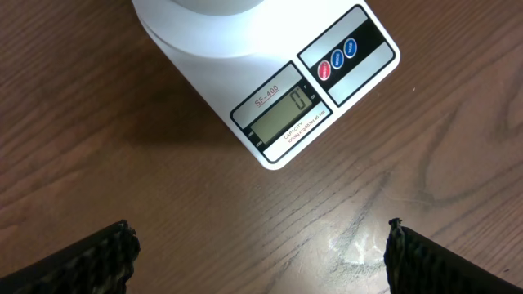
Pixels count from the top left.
jaw tips to the display forward along the approach axis ... 0.140m
the scale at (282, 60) offset from fingertips ... 0.015m to the right, then 0.041m up, then 0.152m forward
the display left/right of gripper ... Right
